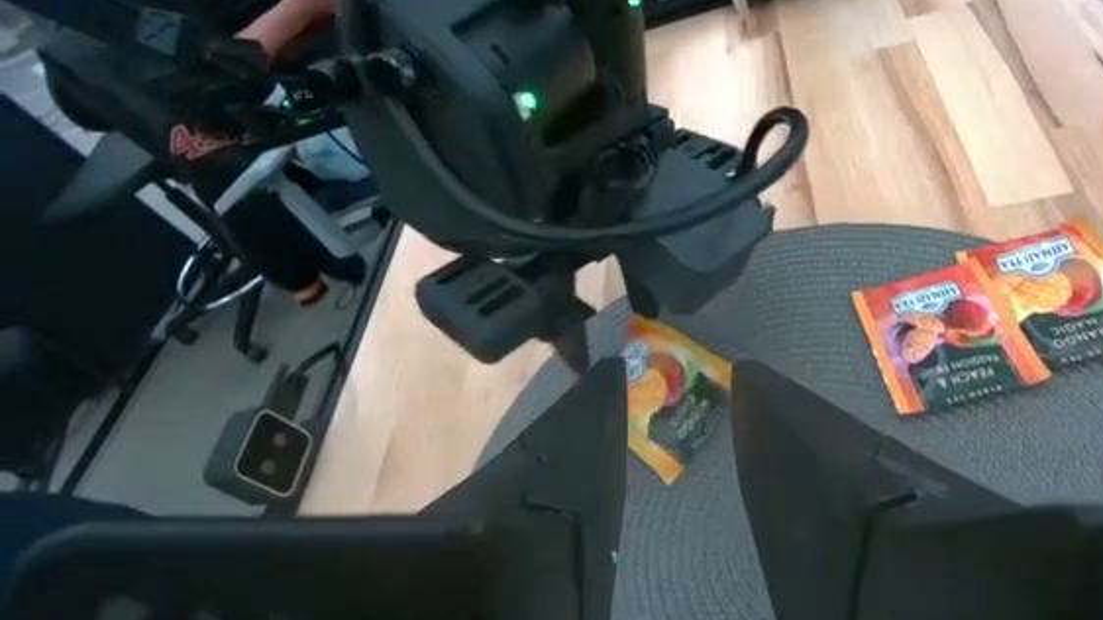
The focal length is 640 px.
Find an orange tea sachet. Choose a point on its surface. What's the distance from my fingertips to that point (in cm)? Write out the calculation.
Where the fingertips would meet: at (684, 384), depth ≈ 10.9 cm
Orange tea sachet: at (952, 350), depth ≈ 30.2 cm
Ahead = object depth - fingertip depth = 30.2 - 10.9 = 19.3 cm
Right of the fingertips ≈ 14.7 cm
Down from the fingertips ≈ 1.7 cm
Straight-line distance = sqrt(ahead^2 + right^2 + down^2) = sqrt(19.3^2 + 14.7^2 + 1.7^2) = 24.3 cm
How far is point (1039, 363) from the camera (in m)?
0.283
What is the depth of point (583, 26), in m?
0.222
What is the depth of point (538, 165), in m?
0.197
